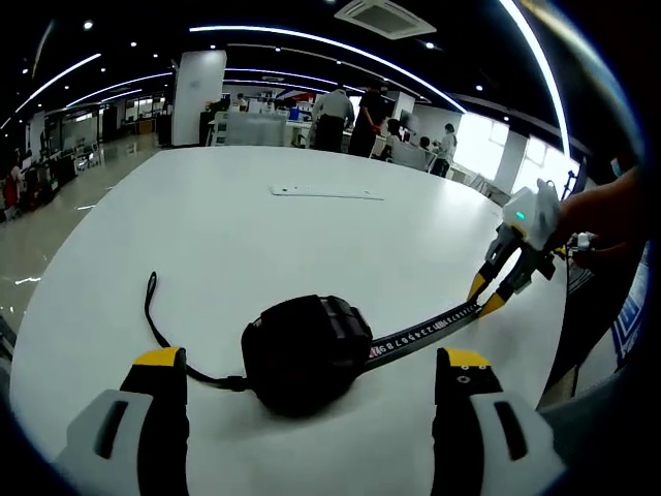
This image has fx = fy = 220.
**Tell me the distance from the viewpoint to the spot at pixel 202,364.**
approximately 0.143 m

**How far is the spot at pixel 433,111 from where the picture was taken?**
approximately 4.847 m

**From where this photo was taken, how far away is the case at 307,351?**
approximately 0.102 m

